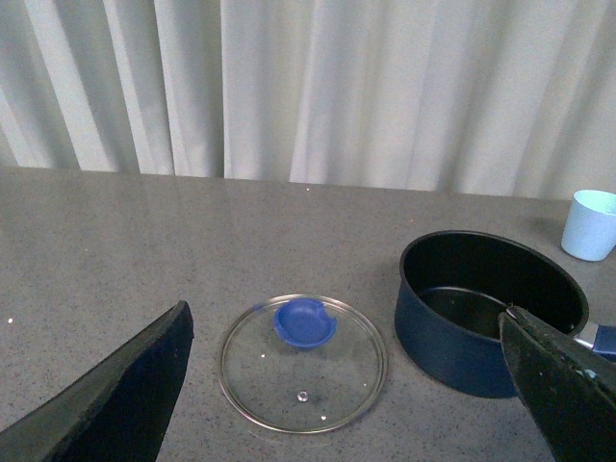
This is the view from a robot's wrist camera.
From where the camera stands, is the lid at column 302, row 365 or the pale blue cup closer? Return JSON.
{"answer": "lid"}
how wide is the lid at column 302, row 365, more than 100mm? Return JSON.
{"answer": true}
